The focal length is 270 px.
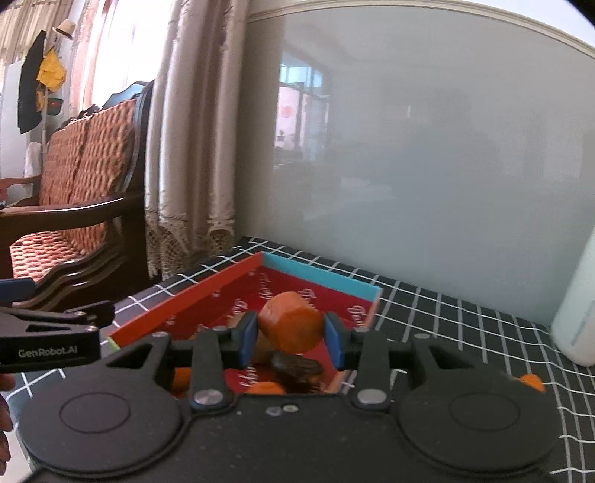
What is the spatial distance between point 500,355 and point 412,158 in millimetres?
332

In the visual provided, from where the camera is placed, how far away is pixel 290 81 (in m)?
0.480

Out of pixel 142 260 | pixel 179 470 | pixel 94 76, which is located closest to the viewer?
pixel 179 470

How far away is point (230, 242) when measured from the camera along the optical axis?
61.1cm

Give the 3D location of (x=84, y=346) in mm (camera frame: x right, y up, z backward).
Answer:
(-102, -46, -103)

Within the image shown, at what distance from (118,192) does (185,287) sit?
42.2 centimetres

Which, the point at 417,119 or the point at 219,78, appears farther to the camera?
the point at 219,78

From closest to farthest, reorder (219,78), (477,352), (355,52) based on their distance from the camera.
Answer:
(477,352) → (355,52) → (219,78)

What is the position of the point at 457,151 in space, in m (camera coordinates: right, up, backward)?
(0.266, 0.163, -0.366)

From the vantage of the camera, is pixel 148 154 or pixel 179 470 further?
pixel 148 154

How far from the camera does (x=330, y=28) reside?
404 millimetres

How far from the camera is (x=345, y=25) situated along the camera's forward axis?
38.9 centimetres

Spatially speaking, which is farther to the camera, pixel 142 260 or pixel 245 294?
pixel 142 260

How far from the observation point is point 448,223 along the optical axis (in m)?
0.404

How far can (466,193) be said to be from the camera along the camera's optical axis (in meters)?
0.376

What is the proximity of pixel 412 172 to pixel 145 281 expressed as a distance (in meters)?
0.676

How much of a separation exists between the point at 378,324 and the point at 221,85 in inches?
20.52

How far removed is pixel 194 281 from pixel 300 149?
1.036 ft

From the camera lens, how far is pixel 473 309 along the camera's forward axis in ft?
1.221

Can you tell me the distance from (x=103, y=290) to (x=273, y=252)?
0.463 m

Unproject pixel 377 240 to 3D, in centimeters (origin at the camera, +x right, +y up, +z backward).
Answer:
(15.2, 2.2, -47.9)

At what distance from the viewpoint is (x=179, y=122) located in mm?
476

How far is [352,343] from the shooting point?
9.5 cm
